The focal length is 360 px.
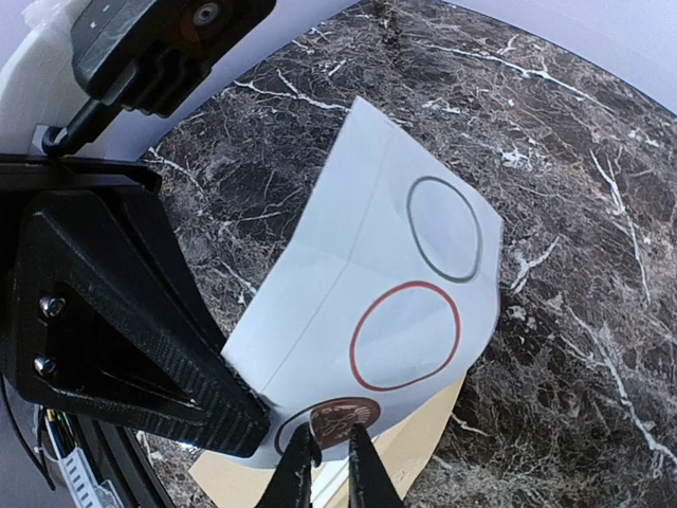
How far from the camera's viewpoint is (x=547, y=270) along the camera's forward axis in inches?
10.53

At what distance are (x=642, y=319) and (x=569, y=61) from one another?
350mm

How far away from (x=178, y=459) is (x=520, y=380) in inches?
11.57

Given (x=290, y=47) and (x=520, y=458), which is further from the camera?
(x=290, y=47)

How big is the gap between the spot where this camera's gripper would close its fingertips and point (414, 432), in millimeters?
177

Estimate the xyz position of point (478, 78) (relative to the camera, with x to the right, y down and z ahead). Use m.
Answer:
(0.183, -0.215, 0.383)

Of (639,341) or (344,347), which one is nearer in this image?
(344,347)

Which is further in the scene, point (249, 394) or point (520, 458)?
point (520, 458)

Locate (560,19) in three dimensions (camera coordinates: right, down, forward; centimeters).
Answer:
(32.9, -33.5, 36.8)

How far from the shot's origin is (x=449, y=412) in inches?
9.48

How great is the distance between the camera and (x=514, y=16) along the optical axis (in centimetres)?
42.5

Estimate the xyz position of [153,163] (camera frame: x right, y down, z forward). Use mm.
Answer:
(-243, -127, 453)

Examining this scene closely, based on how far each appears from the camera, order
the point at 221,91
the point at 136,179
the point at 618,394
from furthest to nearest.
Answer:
the point at 221,91 → the point at 618,394 → the point at 136,179

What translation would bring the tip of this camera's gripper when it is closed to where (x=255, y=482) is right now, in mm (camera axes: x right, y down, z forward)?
(-59, 129, 153)

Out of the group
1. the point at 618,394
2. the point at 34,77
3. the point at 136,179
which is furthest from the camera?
the point at 618,394

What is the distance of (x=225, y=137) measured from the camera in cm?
43.5

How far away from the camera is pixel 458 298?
90 millimetres

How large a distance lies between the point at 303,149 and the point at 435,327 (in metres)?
0.336

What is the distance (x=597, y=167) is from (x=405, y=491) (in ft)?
1.143

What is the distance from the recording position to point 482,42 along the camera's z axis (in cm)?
41.4

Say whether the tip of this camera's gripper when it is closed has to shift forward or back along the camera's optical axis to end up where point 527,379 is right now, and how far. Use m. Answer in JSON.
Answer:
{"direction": "forward", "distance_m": 0.142}

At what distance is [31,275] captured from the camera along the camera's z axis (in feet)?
0.218

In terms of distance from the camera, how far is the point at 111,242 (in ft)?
0.248

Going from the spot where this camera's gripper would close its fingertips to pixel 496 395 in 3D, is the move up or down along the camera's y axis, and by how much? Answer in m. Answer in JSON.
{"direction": "down", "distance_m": 0.053}

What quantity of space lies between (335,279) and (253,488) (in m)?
0.252

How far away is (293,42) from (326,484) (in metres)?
0.580

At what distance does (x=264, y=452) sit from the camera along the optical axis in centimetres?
8.7
